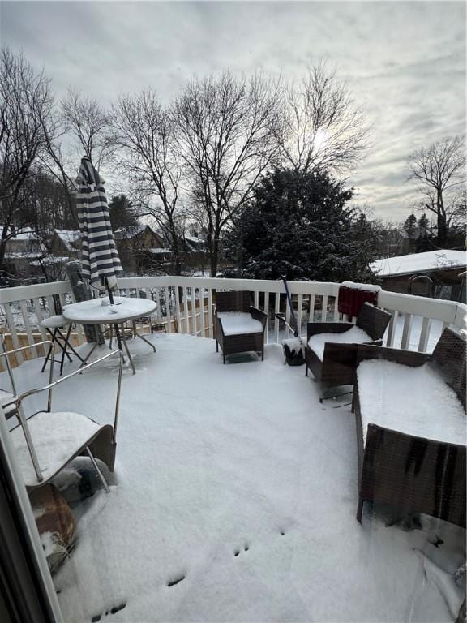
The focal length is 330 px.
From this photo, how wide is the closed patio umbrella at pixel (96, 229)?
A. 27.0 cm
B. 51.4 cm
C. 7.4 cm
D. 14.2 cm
A
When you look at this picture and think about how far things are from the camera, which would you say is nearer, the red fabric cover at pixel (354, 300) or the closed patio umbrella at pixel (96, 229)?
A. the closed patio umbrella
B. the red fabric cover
A
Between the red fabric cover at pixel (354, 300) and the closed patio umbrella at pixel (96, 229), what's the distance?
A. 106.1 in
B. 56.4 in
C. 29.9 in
A
